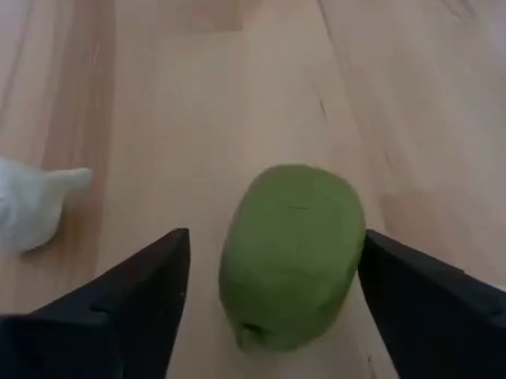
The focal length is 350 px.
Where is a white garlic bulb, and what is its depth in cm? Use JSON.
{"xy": [16, 200], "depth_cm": 11.1}
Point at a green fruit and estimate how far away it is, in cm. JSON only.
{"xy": [290, 254], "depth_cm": 8.7}
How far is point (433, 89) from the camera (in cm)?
17.3
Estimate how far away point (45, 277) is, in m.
0.124
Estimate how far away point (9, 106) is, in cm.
16.1
